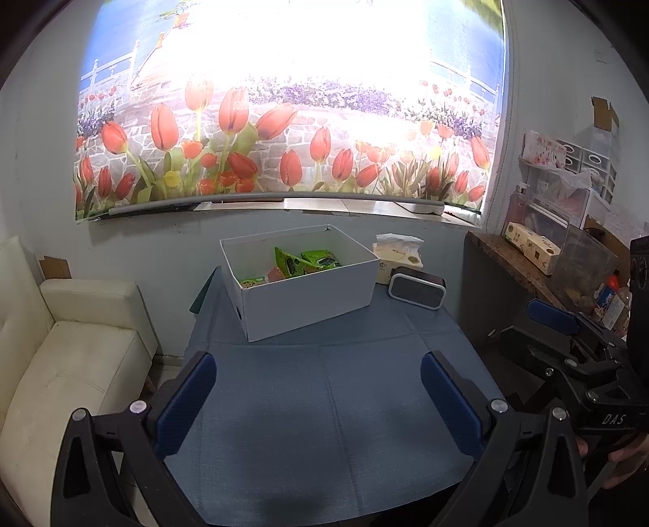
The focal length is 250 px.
Is the tissue pack near <396, 256> nearer to the point the photo was taken from than the white box near <308, 296>? -> No
How far from the camera would you say the blue worktop near <325, 405> is? Use a full sentence. -> The depth of the blue worktop near <325, 405> is 13.5 inches.
What is the distance between the camera and the spot at <315, 129>? Use a full sentence. -> In camera coordinates, the spot at <315, 129> has a depth of 22.6 inches.
What's the camera depth reading for the spot at <412, 158>? Use a full sentence. -> From the lens, the spot at <412, 158> is about 26.3 inches away.
Estimate the camera's range to the spot at <321, 431>. Use a full sentence. -> Looking through the camera, the spot at <321, 431> is about 12.0 inches away.
Tell me which of the spot at <435, 390> and the spot at <373, 376> sits nearer to the lens. Use a full sentence. -> Comparing the spot at <435, 390> with the spot at <373, 376>, the nearer to the camera is the spot at <435, 390>.
Checking: how far is the spot at <241, 337> from my camera right now? Use a full sentence. -> Relative to the camera, the spot at <241, 337> sits at a depth of 17.4 inches.
How far from the camera would you say the spot at <460, 237> is? Use a full sentence. -> The photo places the spot at <460, 237> at a depth of 32.4 inches.
